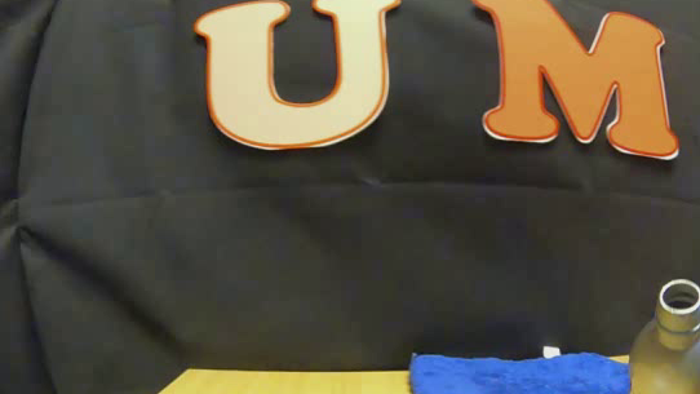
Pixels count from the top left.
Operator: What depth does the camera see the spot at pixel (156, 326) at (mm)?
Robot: around 598mm
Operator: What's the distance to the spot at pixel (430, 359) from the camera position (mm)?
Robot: around 562mm
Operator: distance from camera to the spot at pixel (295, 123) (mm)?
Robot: around 636mm
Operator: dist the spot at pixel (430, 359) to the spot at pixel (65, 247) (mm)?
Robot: around 622mm
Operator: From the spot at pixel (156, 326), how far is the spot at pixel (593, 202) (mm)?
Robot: around 753mm
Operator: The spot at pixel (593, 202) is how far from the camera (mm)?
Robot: around 591mm
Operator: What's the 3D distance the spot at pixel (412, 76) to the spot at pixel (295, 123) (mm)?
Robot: around 198mm
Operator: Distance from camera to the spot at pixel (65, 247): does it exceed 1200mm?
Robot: no
